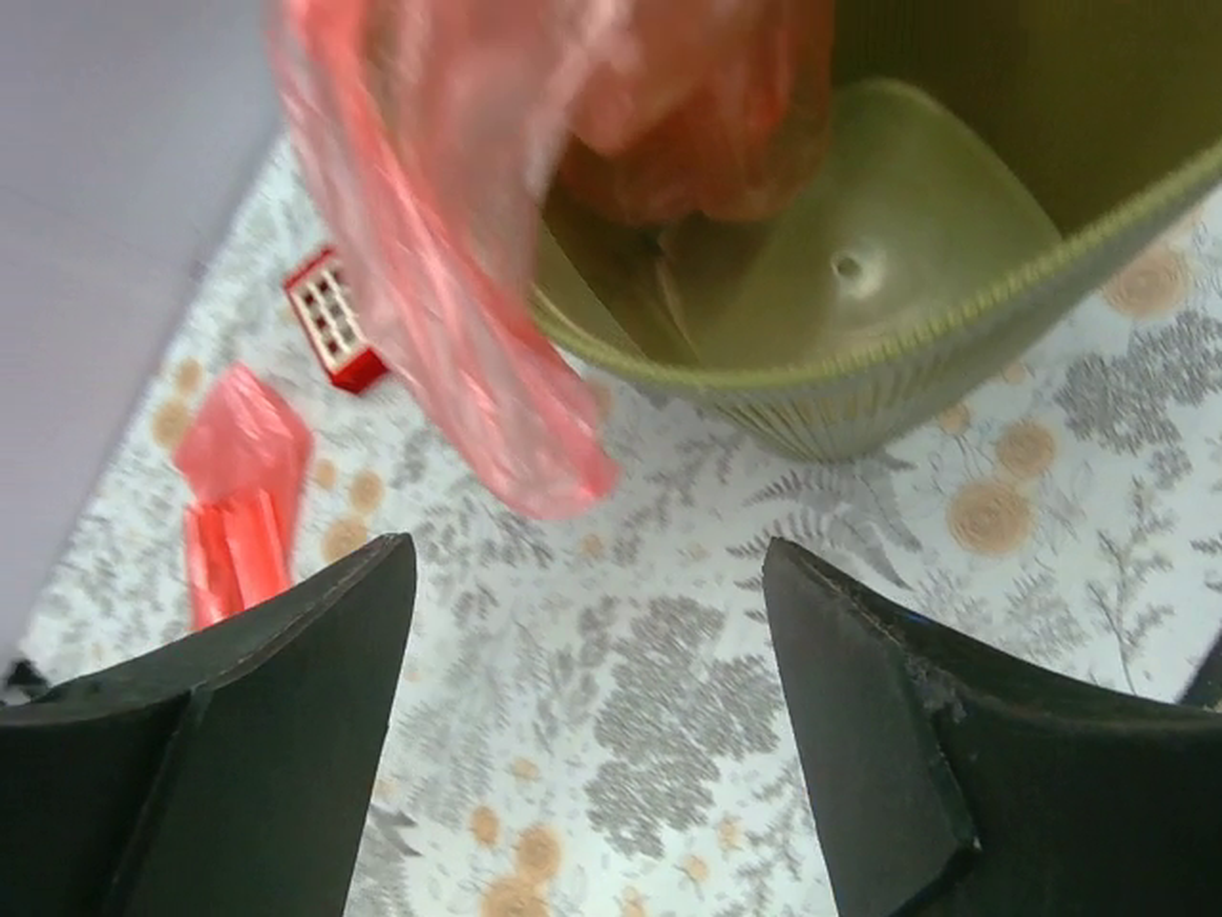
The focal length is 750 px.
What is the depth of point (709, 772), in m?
0.429
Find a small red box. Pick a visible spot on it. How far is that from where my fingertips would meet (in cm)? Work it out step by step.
Where the fingertips would meet: at (589, 556), depth ≈ 14.9 cm
Small red box: at (316, 291), depth ≈ 52.8 cm
Forward = object depth − fingertip depth = 52.8 − 14.9 = 37.9 cm
Right of the fingertips ≈ -19.7 cm
Down from the fingertips ≈ -14.1 cm
Distance = √(forward² + right² + down²) = √(37.9² + (-19.7)² + (-14.1)²) = 45.0 cm
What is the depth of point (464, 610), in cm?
49.4
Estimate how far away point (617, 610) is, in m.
0.459
